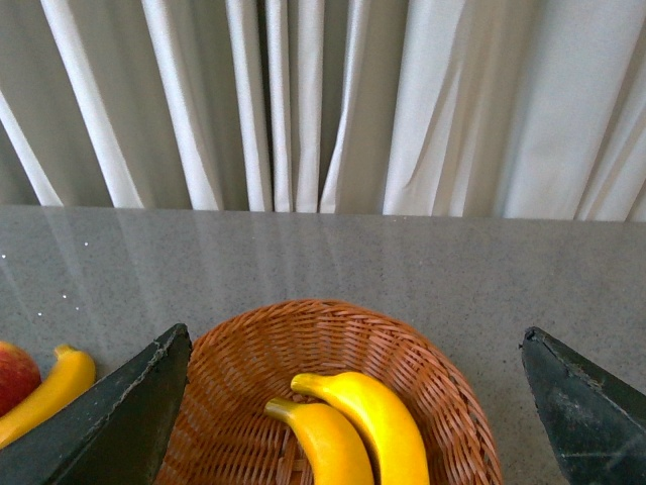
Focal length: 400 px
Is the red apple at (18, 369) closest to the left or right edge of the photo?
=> Left.
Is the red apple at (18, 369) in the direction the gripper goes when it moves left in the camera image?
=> Yes.
